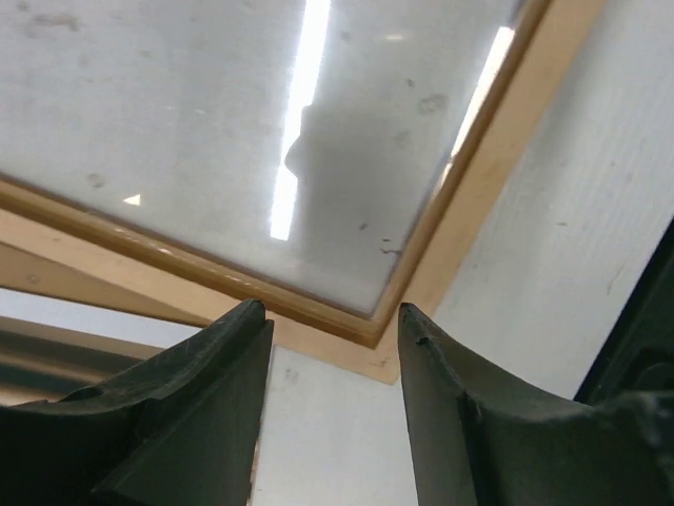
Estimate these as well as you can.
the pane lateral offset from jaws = left 3.5 cm
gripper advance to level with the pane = 7.4 cm
